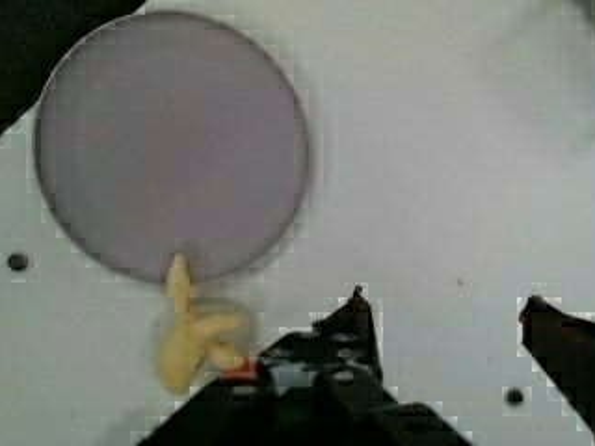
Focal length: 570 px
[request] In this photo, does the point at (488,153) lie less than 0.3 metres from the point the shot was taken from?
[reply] no
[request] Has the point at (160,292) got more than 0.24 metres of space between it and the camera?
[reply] yes
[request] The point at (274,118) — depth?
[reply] 0.503 metres
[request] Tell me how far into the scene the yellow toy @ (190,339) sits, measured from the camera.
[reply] 0.500 metres
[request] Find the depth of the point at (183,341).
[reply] 0.501 metres
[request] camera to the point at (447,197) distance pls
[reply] 0.517 metres
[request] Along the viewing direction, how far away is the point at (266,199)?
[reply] 0.505 metres
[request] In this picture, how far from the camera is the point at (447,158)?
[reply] 0.520 metres
